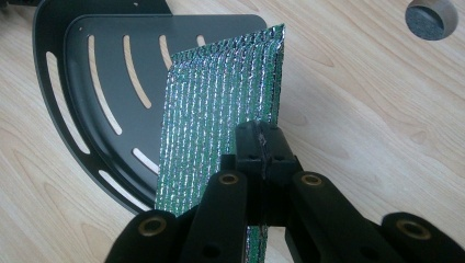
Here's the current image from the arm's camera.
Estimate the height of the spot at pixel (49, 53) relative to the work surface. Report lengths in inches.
0.7
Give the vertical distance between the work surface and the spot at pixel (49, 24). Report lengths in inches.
0.8
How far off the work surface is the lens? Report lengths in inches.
9.2
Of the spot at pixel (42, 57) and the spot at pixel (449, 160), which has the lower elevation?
spot at pixel (449, 160)
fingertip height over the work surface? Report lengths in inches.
4.8
